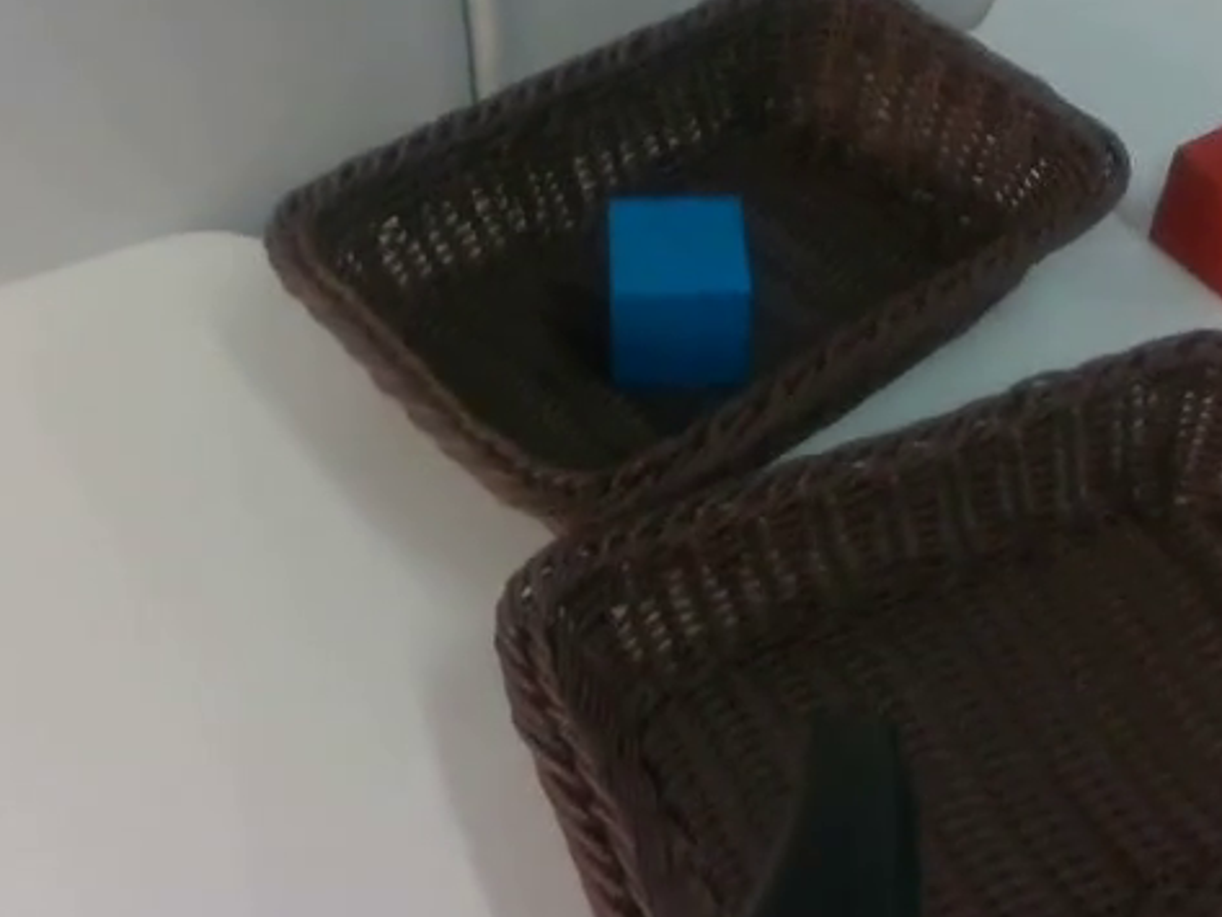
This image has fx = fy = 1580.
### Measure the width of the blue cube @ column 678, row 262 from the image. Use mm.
48

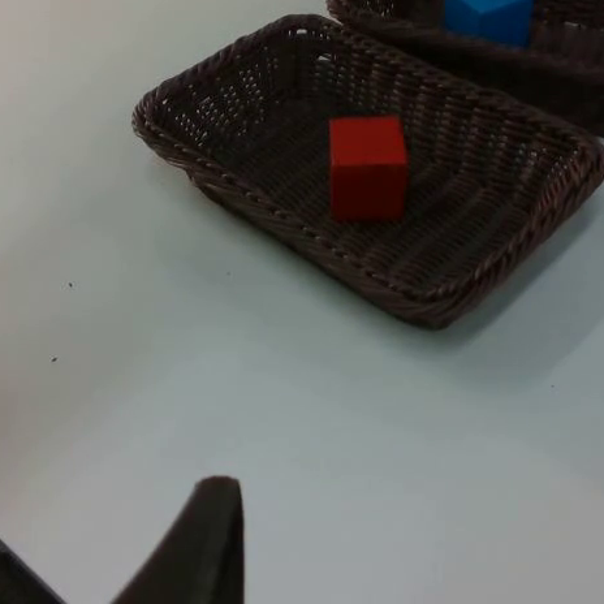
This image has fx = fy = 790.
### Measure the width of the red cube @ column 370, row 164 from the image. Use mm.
49

